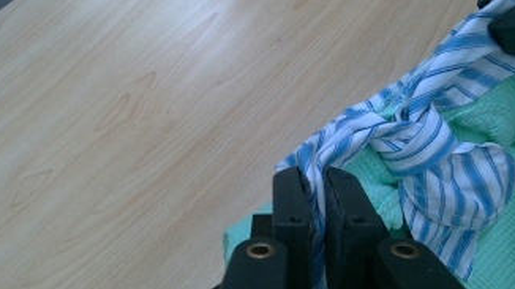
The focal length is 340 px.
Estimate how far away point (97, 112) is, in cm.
24.4
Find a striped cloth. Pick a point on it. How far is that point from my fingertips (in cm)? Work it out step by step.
Where the fingertips would meet: pixel (305, 199), depth: about 11.4 cm
Striped cloth: pixel (458, 177), depth: about 10.9 cm
Ahead = object depth - fingertip depth = 10.9 - 11.4 = -0.5 cm
Right of the fingertips: about 4.9 cm
Down from the fingertips: about -0.7 cm
Total distance = sqrt(ahead^2 + right^2 + down^2) = sqrt((-0.5)^2 + 4.9^2 + (-0.7)^2) = 5.0 cm
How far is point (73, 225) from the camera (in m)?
0.207
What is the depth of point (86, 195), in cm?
21.6
